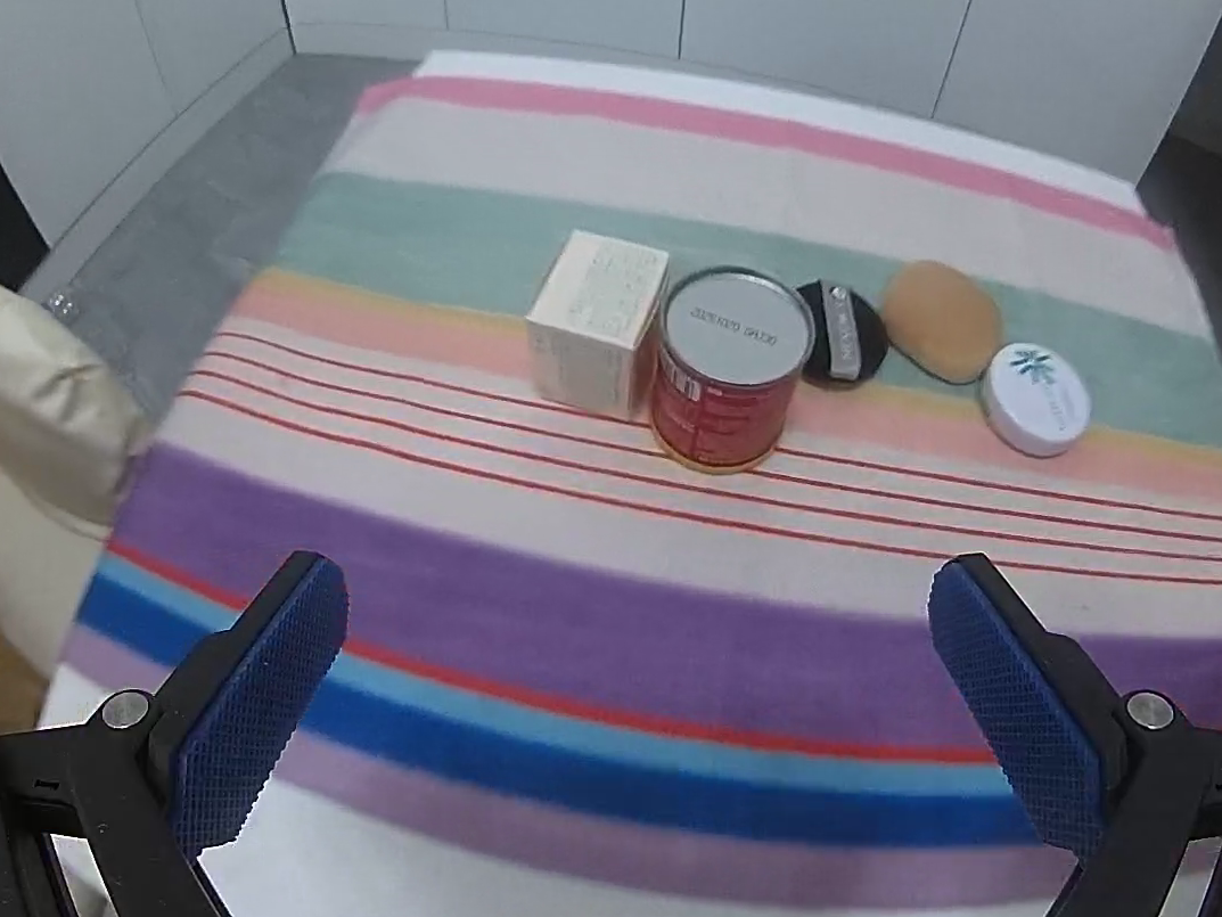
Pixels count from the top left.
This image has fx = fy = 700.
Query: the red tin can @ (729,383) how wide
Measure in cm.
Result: About 5.1cm.
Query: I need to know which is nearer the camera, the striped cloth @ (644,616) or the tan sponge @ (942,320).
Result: The striped cloth.
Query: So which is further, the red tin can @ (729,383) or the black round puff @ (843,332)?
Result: The black round puff.
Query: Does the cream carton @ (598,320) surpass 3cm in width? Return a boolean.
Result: True
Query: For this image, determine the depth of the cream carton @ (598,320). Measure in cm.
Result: About 25.4cm.
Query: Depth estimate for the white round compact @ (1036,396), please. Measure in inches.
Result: About 11.2in.
